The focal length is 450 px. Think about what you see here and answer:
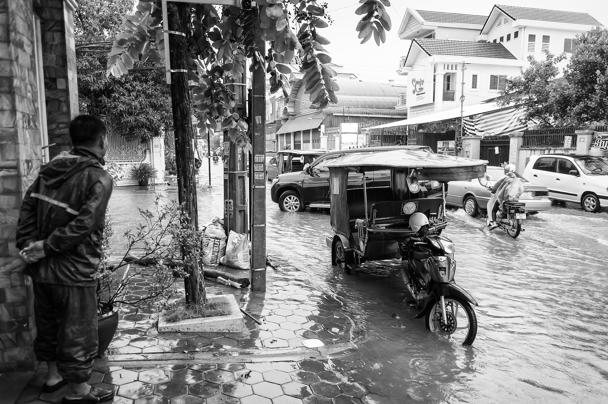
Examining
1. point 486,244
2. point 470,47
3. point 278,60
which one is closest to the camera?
point 278,60

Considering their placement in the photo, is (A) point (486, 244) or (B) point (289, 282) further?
(A) point (486, 244)

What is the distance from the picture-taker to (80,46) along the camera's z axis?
524 inches

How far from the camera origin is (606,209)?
14.8 m

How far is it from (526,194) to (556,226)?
46.1 inches

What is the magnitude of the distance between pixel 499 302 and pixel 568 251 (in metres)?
4.12

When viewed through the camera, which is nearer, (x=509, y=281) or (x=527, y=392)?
(x=527, y=392)

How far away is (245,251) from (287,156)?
466 inches

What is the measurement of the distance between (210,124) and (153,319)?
8.45 ft

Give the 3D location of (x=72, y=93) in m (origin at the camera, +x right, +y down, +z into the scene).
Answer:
(-2.28, -1.08, 4.45)

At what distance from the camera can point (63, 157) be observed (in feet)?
10.0

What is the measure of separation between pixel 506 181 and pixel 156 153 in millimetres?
17973

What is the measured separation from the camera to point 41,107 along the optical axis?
428 centimetres

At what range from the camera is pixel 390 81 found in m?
57.1

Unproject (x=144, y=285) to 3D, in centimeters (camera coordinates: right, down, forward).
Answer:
(-224, 117, 633)

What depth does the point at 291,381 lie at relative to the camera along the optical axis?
3.80 metres

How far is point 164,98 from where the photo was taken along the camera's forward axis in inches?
827

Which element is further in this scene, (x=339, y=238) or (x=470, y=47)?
(x=470, y=47)

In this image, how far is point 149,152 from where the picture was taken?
2338cm

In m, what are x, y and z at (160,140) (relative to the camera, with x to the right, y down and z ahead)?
(-7.59, -3.27, 23.84)

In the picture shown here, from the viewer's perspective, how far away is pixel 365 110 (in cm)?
3891

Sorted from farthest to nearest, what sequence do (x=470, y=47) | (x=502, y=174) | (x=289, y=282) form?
1. (x=470, y=47)
2. (x=502, y=174)
3. (x=289, y=282)

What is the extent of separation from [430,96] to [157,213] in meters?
26.2
